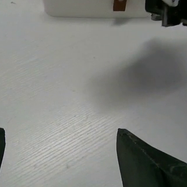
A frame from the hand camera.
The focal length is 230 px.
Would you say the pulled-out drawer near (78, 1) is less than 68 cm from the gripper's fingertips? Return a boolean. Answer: True
